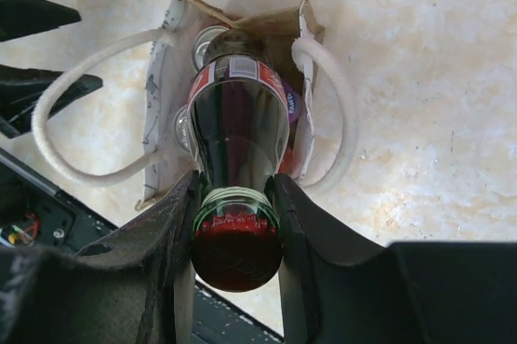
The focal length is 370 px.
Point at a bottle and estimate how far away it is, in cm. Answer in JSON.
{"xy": [238, 123], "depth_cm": 15.4}
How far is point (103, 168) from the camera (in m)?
0.53
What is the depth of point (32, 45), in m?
0.54
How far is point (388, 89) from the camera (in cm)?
43.1
